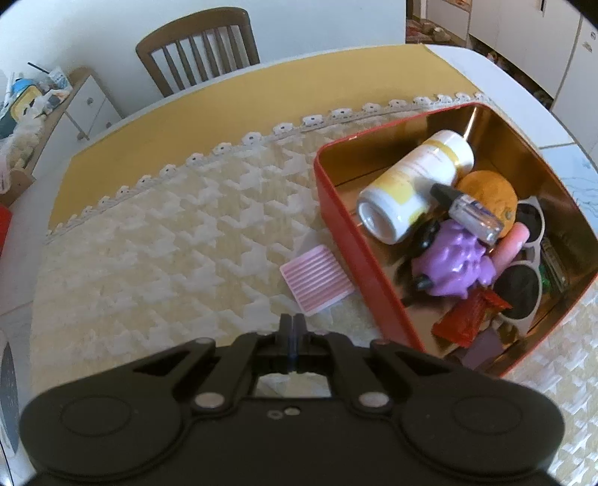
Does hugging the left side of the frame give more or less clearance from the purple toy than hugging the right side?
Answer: More
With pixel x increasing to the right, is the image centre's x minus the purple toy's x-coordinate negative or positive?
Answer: Negative
